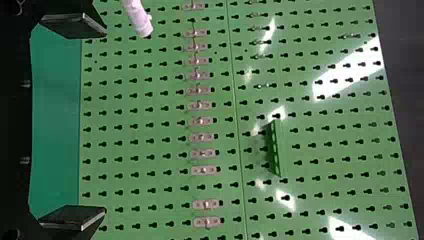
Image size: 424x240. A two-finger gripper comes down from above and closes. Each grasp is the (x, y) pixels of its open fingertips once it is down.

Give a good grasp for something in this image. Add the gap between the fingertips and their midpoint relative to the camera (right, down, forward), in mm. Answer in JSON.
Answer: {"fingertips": [[265, 143], [288, 142]], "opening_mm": 65, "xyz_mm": [183, 60, 618]}

